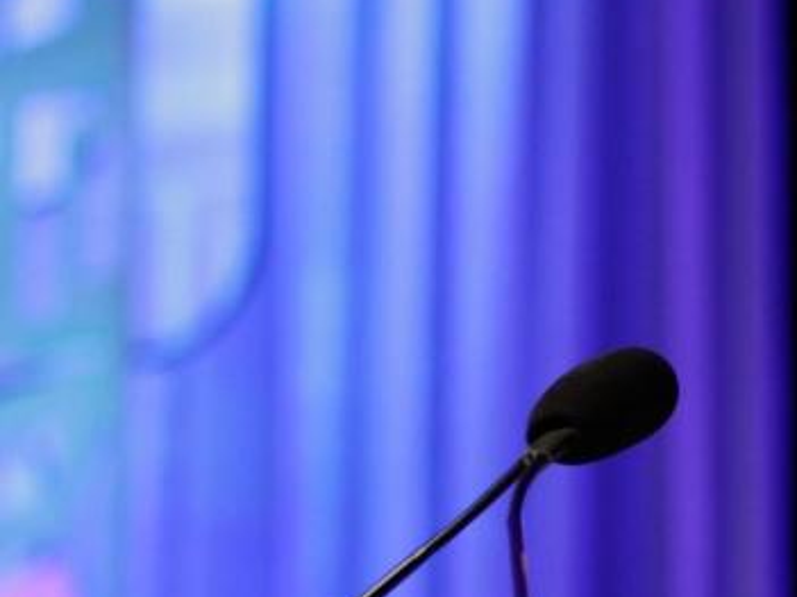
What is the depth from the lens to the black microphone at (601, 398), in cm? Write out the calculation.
Edges: (525, 446), (676, 370)
Physical size across the view: about 6.9 cm
Apparent size = sqrt((676 - 525)^2 + (446 - 370)^2) = 169 px
Focal length: about 8710 px
Distance = focal length * physical size / apparent size = 8710 * 6.9 / 169 = 355.6 cm
